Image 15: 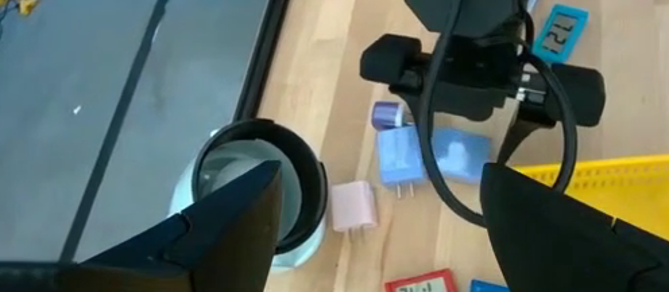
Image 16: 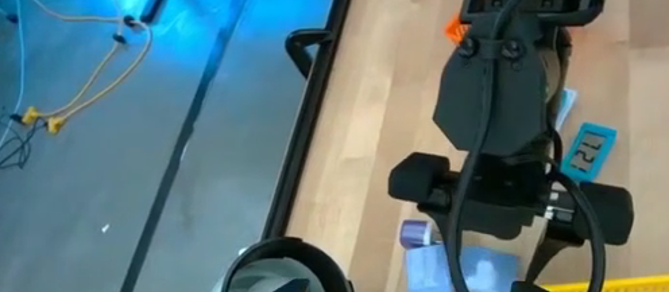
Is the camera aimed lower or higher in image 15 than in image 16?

Lower.

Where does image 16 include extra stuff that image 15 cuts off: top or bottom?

Top.

